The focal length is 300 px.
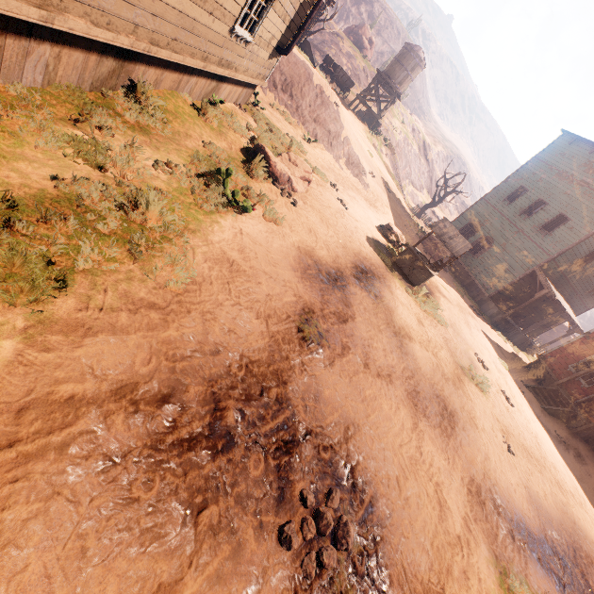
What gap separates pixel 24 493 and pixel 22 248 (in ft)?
6.33

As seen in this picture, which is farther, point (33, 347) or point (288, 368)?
point (288, 368)

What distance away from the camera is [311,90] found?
16.2 metres

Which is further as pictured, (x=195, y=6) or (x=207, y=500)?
(x=195, y=6)

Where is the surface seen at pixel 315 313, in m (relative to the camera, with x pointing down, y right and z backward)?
(0.29, 0.32, -5.28)

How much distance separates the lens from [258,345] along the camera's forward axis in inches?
151

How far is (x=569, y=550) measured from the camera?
246 inches

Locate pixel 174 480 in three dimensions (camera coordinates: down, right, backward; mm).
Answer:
(1396, -930, -2299)

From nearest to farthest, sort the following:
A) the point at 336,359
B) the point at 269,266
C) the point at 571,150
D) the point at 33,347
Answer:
the point at 33,347, the point at 336,359, the point at 269,266, the point at 571,150

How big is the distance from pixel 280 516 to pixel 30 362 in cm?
236

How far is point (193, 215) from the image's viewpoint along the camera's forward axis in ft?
15.0

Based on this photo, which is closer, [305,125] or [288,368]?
[288,368]

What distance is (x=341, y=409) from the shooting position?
4.16 metres

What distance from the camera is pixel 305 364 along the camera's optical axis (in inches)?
166

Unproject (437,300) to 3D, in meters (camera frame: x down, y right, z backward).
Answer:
(0.14, 5.95, -12.81)

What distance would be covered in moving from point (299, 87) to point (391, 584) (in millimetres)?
19054

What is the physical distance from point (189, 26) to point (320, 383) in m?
6.63

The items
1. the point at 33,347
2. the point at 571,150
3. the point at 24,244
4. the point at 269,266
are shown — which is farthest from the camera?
the point at 571,150

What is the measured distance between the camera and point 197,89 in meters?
7.55

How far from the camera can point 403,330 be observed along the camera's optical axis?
780cm

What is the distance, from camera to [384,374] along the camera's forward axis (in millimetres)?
5604

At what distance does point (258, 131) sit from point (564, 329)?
49180 millimetres

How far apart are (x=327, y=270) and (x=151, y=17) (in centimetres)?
520
